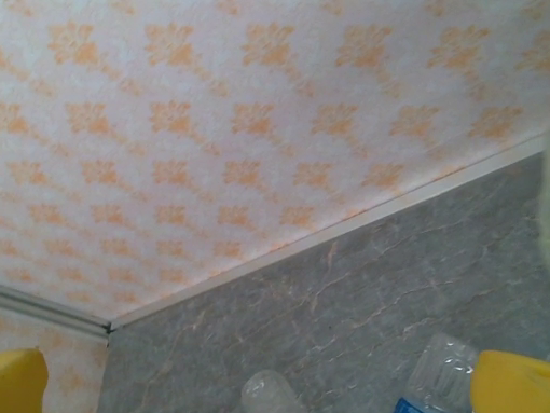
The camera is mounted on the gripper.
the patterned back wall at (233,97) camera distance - 46.2 centimeters
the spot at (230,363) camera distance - 63.3 centimeters
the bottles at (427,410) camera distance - 38.3 centimeters
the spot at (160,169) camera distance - 55.0 centimeters
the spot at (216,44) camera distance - 41.1 centimeters
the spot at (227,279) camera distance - 73.9 centimeters
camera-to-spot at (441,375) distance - 39.0 centimeters
